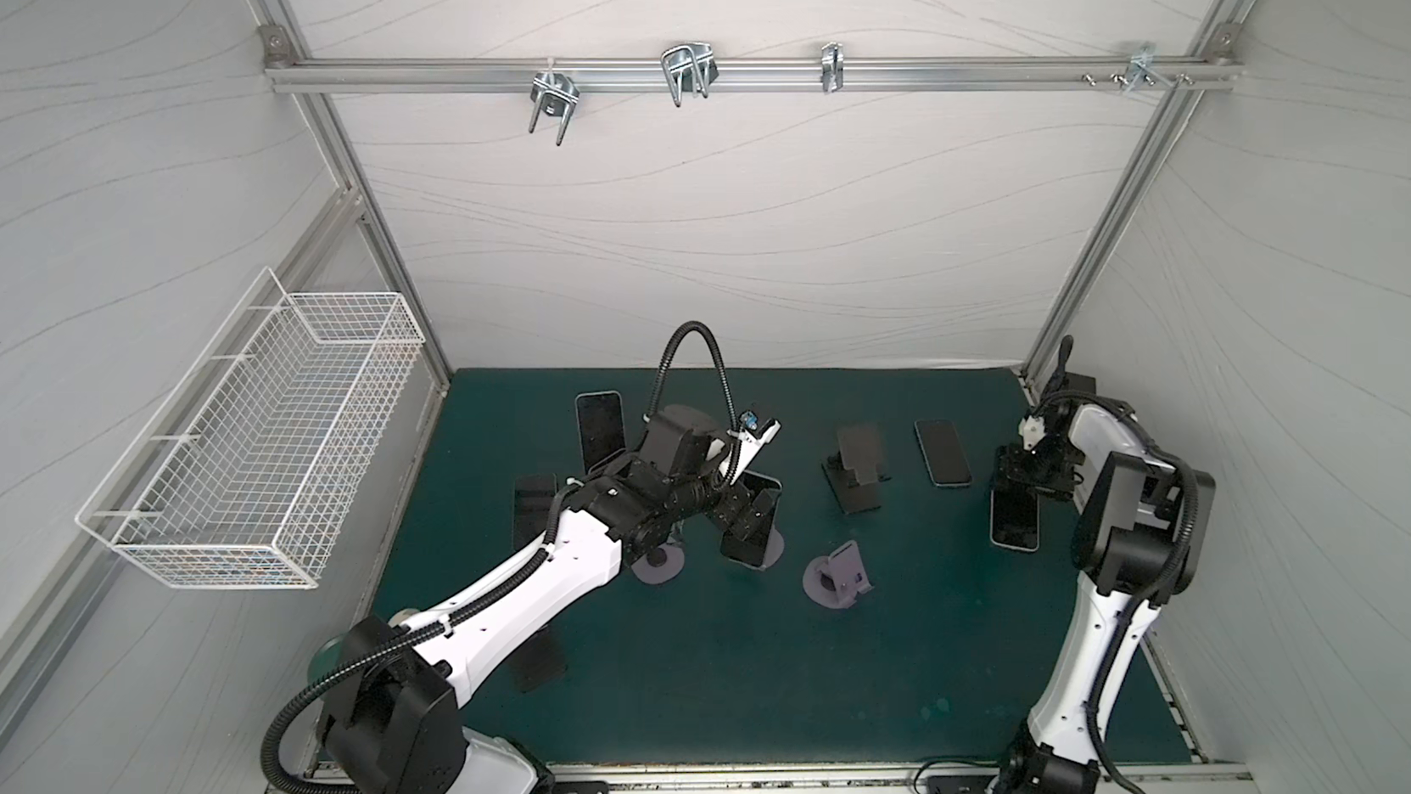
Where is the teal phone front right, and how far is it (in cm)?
(943, 449), 111.9 cm
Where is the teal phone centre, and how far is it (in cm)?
(739, 540), 73.2 cm
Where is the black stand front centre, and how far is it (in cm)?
(543, 658), 87.3 cm
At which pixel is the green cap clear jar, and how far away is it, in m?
(327, 654), 0.774 m
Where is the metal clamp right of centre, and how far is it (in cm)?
(831, 75), 79.7 cm
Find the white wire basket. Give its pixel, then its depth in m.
(247, 475), 0.693 m
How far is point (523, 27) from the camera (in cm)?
80.3
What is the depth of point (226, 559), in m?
0.562
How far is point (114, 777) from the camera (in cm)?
58.0
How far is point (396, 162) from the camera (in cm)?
93.6
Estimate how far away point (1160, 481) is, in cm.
63.1
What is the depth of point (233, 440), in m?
0.687
